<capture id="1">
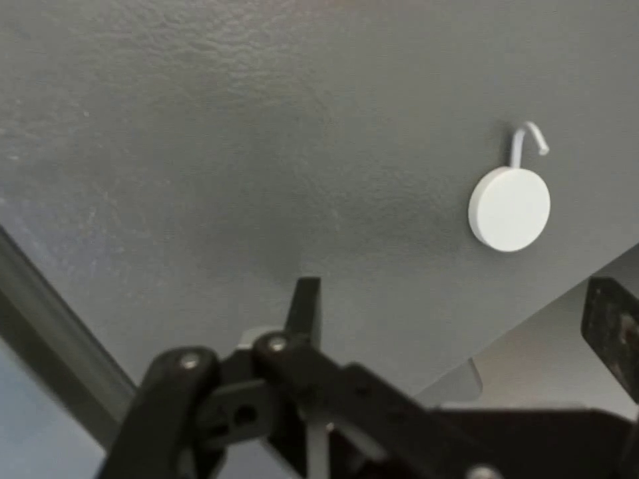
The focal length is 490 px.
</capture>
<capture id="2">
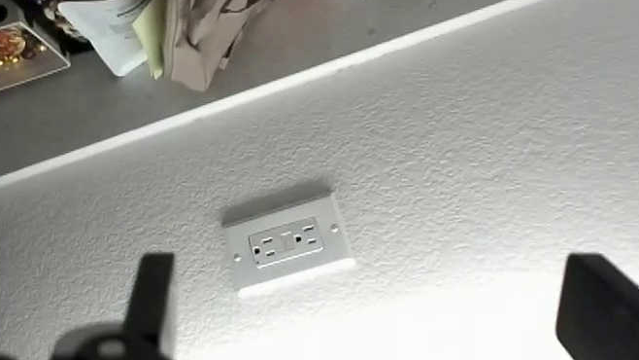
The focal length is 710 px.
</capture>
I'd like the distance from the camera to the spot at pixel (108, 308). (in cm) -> 64.3 cm
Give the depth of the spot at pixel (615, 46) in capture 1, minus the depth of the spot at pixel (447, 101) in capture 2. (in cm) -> -49.3 cm
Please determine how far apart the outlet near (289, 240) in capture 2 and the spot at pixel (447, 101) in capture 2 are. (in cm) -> 19.5 cm
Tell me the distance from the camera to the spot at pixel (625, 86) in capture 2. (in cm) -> 68.0 cm
